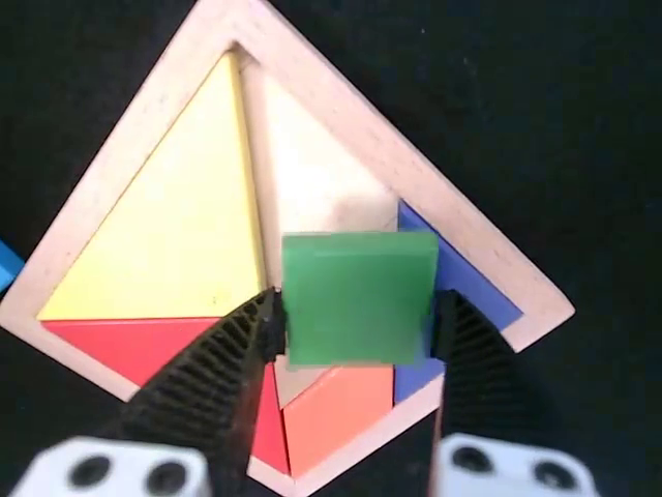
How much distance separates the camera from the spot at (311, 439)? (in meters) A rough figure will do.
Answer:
Roughly 0.16 m
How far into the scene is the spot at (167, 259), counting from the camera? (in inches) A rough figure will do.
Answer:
Roughly 5 in
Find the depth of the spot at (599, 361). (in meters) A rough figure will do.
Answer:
Roughly 0.15 m
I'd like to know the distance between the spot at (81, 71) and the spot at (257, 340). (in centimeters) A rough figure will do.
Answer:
Roughly 8 cm
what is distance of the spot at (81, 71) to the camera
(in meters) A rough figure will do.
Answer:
Roughly 0.12 m
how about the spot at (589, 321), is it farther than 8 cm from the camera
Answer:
Yes
